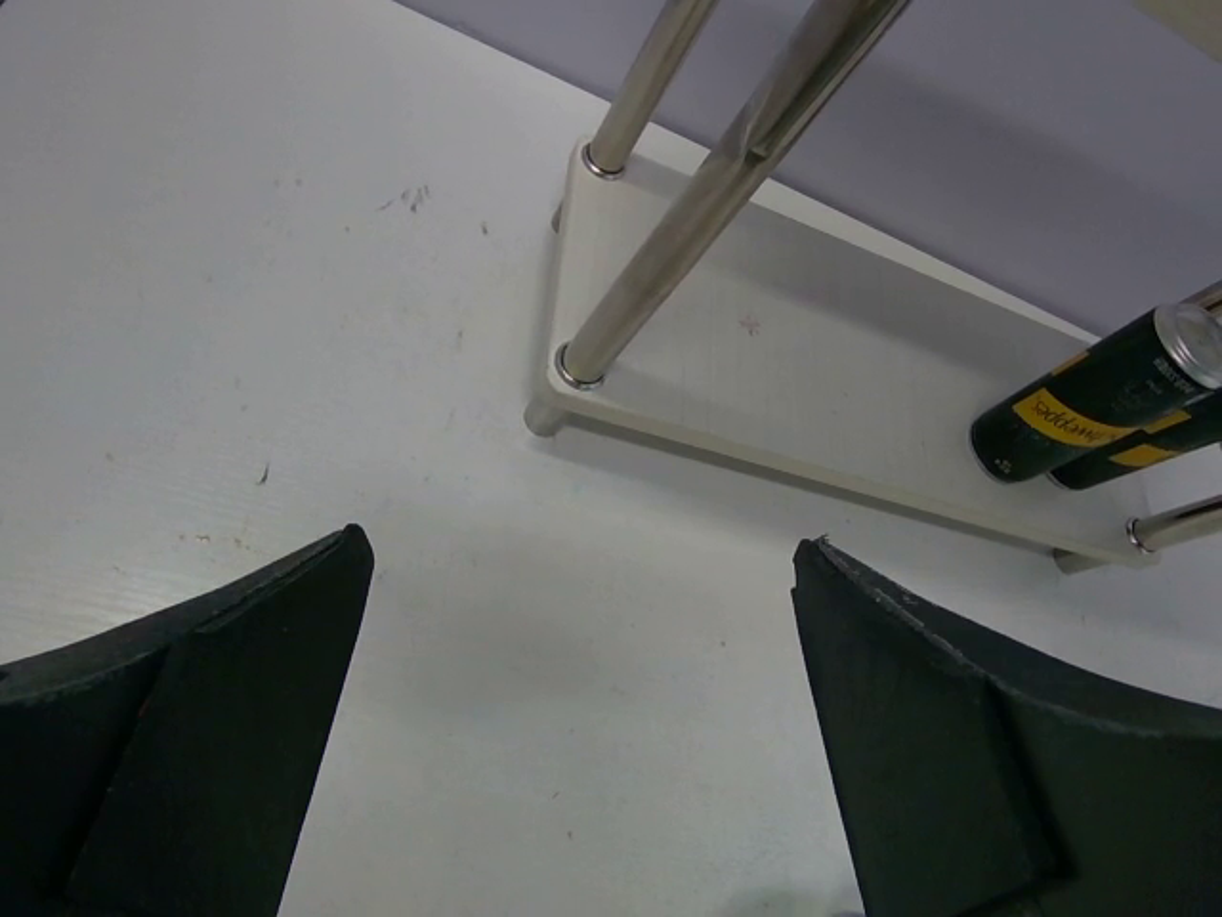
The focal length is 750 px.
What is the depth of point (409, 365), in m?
0.443
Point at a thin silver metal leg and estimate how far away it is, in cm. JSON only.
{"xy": [837, 33], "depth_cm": 22.5}
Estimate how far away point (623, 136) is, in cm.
45.4
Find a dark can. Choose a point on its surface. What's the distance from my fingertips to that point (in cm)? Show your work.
Where the fingertips would meet: pixel (578, 552), depth ≈ 14.9 cm
Dark can: pixel (1152, 367), depth ≈ 40.9 cm
Forward = object depth - fingertip depth = 40.9 - 14.9 = 26.0 cm
Right of the fingertips ≈ 30.7 cm
Down from the fingertips ≈ -7.1 cm
Distance = √(forward² + right² + down²) = √(26.0² + 30.7² + (-7.1)²) = 40.9 cm
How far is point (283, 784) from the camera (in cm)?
11.3
